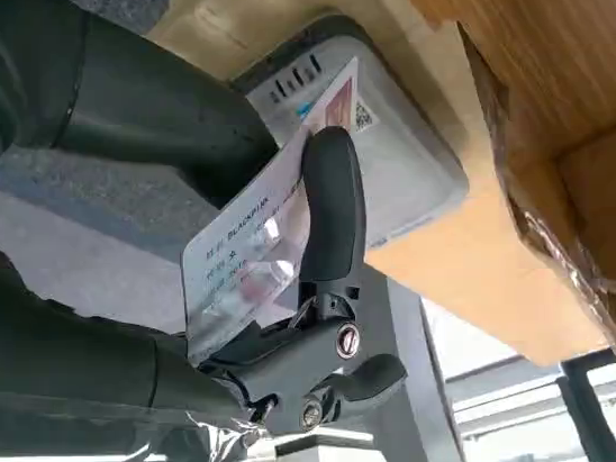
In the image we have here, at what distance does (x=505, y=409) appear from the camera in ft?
11.93

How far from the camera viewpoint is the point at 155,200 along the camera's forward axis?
1.44m

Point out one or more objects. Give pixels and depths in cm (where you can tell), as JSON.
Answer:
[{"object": "card", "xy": [255, 238]}, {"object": "sensor", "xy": [374, 154], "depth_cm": 20.1}]

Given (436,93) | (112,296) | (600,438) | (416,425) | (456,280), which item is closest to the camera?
(436,93)

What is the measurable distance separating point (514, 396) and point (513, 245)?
3.62 meters

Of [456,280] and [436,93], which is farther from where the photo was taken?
[456,280]

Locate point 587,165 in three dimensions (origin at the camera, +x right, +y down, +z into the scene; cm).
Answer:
(9.2, -2.2, 15.9)

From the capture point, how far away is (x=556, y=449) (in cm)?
331.6

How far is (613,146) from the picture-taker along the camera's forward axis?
15.6 centimetres

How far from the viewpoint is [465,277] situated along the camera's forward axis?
364 mm

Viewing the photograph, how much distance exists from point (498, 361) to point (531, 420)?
0.71 metres

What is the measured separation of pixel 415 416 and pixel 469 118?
113.4 cm

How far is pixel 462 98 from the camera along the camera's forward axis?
0.20 meters

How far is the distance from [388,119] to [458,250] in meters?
0.16

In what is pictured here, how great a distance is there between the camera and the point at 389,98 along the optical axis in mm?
182

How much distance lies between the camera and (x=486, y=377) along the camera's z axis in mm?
3361

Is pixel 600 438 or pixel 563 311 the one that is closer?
pixel 563 311

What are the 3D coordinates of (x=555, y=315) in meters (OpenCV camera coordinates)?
(0.242, 0.082, 0.469)
